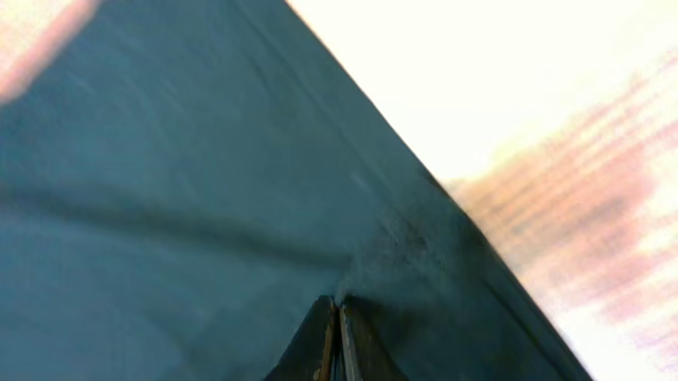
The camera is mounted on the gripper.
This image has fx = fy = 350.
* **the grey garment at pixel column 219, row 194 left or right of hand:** left
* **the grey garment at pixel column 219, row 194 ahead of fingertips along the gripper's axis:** 3.1 inches
